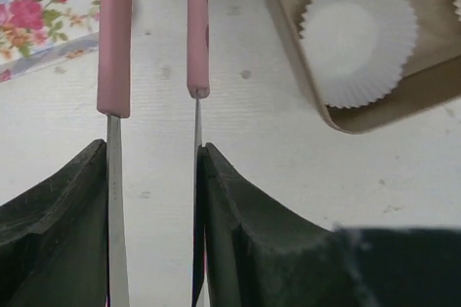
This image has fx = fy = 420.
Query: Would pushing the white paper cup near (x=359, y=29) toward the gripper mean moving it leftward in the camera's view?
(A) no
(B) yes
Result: B
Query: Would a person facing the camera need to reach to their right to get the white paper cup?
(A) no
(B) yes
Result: A
